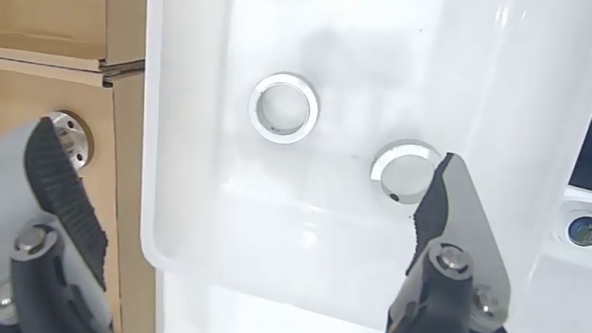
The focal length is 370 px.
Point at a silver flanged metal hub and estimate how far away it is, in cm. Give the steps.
Position in the image: (77, 143)
Endpoints: (60, 111), (87, 161)
Size in pixels = √((87 - 60)² + (161 - 111)²) = 57 px
Actual size ≈ 5.0 cm
Depth = focal length × actual size / size in pixels = 370 × 5.0 / 57 = 32.5 cm
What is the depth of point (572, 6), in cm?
20.8
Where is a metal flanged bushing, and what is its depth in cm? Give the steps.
Position in the image: (264, 123)
Endpoints: (248, 112), (318, 104)
Size in pixels = √((318 - 248)² + (112 - 104)²) = 70 px
Actual size ≈ 4.9 cm
Depth = focal length × actual size / size in pixels = 370 × 4.9 / 70 = 25.9 cm
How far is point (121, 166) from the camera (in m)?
0.261
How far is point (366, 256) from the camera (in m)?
0.285
